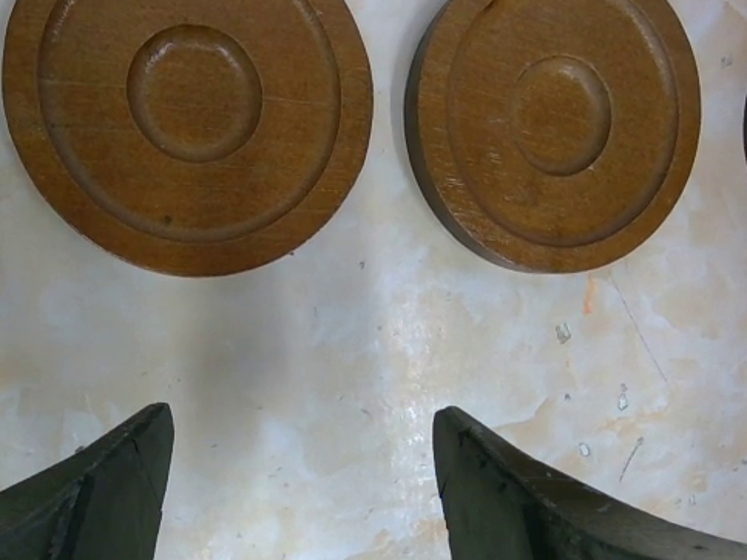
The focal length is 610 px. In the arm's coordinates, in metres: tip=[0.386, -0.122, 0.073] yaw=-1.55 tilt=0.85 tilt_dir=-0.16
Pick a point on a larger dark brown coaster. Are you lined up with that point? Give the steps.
Larger dark brown coaster: at (187, 108)
Going straight down, the gripper lands at: (272, 394)
Gap right in the image ≈ -0.027 m
Gap up in the image ≈ 0.091 m
Image right, in the arm's axes = (cos(yaw), sin(yaw)) = (cos(-1.55), sin(-1.55)) = (0.021, -1.000)
Image up, in the arm's axes = (-sin(yaw), cos(yaw)) = (1.000, 0.021)
Move = gap right × image right + gap up × image up = -0.027 × (0.021, -1.000) + 0.091 × (1.000, 0.021) = (0.090, 0.029) m
Target = tip + move = (0.386, -0.122) + (0.090, 0.029) = (0.476, -0.093) m
Distance to move = √(0.090² + 0.029²) = 0.095 m
Lined up (within 0.02 m)? 0.095 ≥ 0.02, so no
